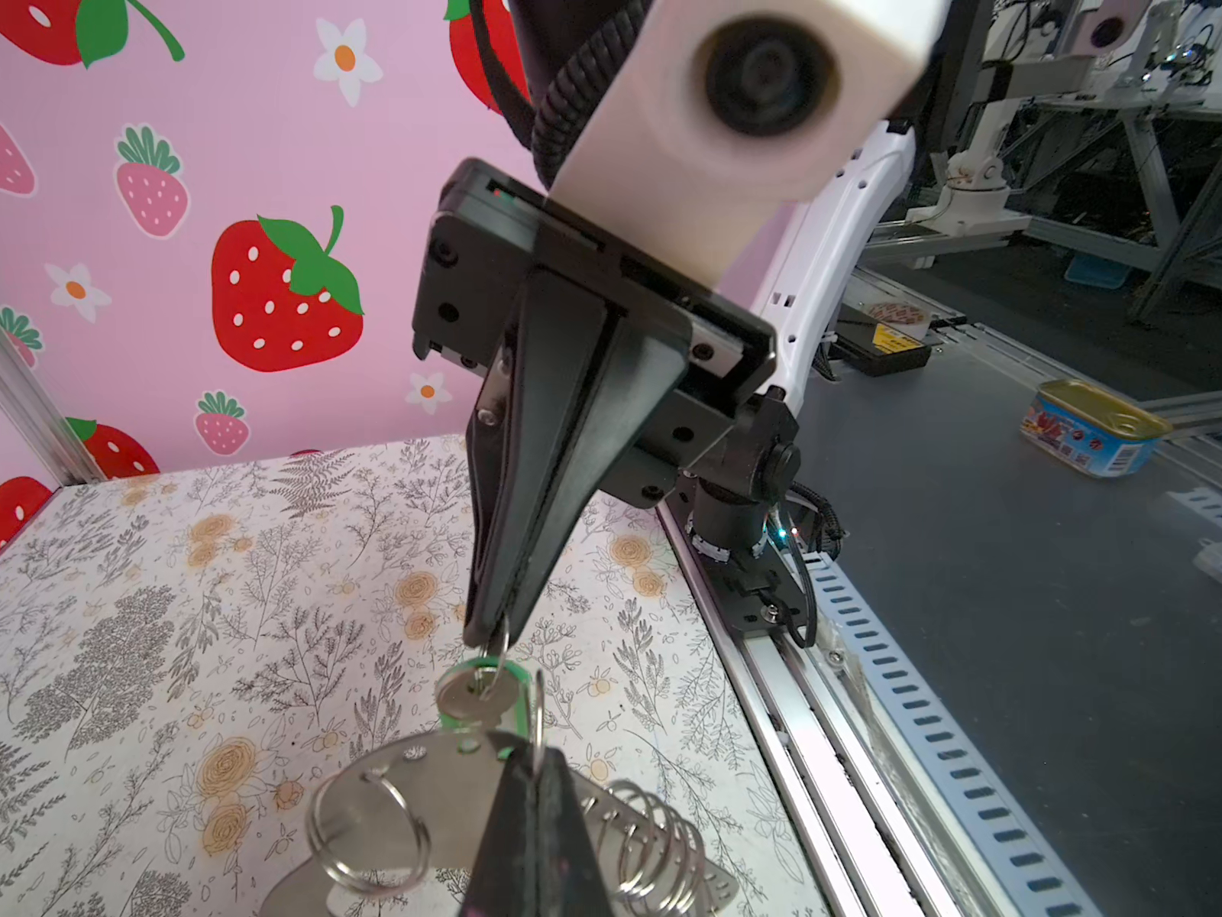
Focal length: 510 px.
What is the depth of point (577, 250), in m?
0.133
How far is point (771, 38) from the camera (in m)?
0.073
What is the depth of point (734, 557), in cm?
45.2
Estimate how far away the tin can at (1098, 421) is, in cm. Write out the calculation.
Real size ≈ 7.9 cm
Endpoints: (1076, 467), (1112, 394)
Size in the image = √((1112 − 1076)² + (467 − 394)²) = 81 px
Distance from the camera = focal length × real size ÷ size in the image = 510 × 7.9 ÷ 81 = 49.7 cm
